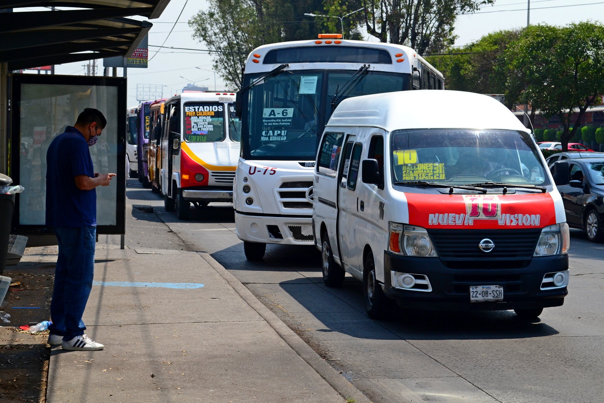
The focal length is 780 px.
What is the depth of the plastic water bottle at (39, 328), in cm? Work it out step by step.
Edge pixels: (29, 331), (52, 322)
Actual size: about 21.2 cm
Size in pixels = sqrt((52 - 29)^2 + (331 - 322)^2) = 25 px
Distance from the camera = focal length * actual size / size in pixels = 780 * 21.2 / 25 = 661.4 cm
